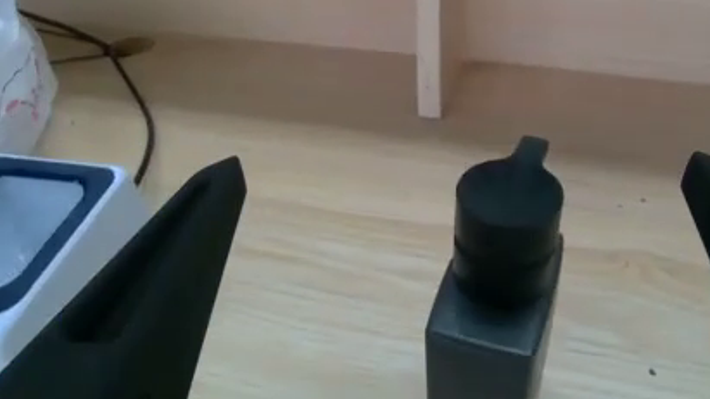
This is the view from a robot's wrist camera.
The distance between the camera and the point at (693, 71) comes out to 17 in.
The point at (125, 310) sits 4 in from the camera.
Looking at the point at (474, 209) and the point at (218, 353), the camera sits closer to the point at (474, 209).
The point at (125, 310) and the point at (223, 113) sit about 16 in from each other.
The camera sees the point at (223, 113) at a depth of 19 in.
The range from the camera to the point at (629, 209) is 13 in.
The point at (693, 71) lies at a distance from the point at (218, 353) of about 16 in.
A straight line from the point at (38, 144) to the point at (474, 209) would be 17 in long.
